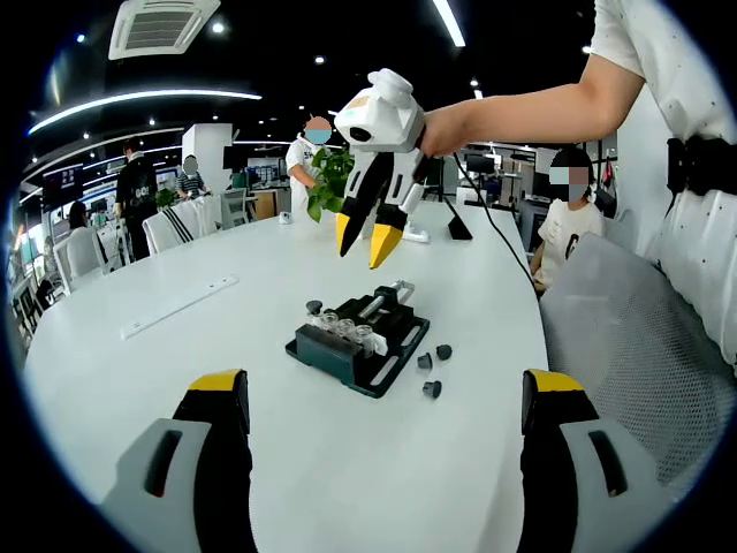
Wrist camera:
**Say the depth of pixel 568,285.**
Relative to the camera, pixel 568,285 sits at a depth of 10.5 inches.

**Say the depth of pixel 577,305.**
Relative to the camera, pixel 577,305 sits at a depth of 9.2 inches.

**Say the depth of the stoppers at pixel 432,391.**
Relative to the camera, the stoppers at pixel 432,391 sits at a depth of 7.4 inches.

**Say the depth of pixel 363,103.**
Relative to the camera, pixel 363,103 sits at a depth of 6.9 inches.

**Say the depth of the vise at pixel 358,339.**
Relative to the camera, the vise at pixel 358,339 sits at a depth of 8.3 inches.

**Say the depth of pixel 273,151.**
Relative to the camera, pixel 273,151 sits at a depth of 176.7 inches.

